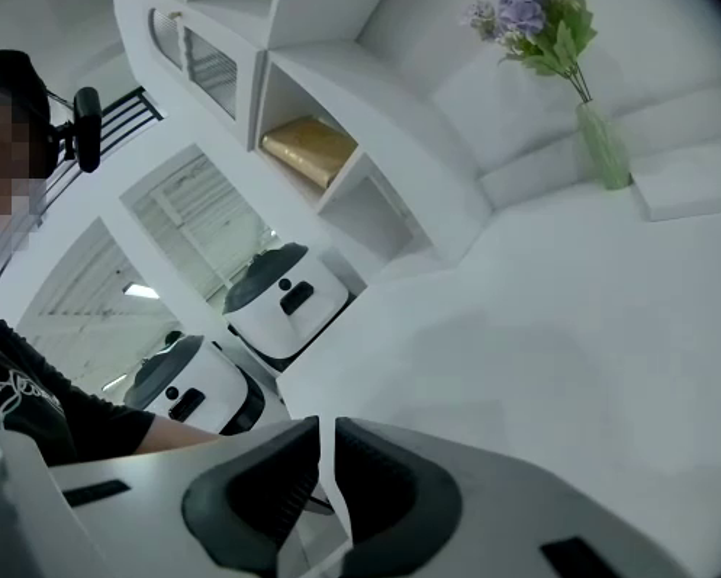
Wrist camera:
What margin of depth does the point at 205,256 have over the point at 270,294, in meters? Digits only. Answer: 2.21
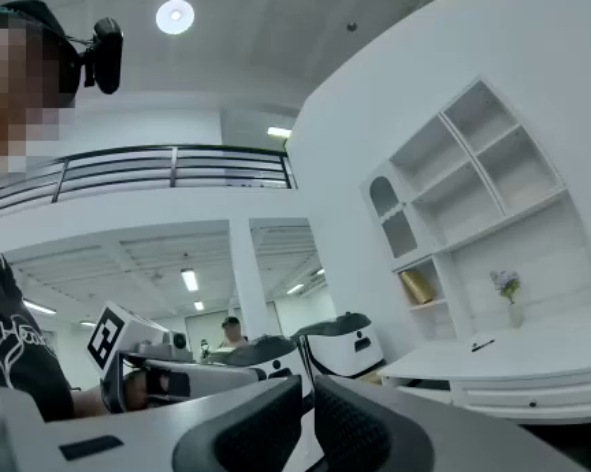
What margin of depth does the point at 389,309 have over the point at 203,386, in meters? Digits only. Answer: 1.41
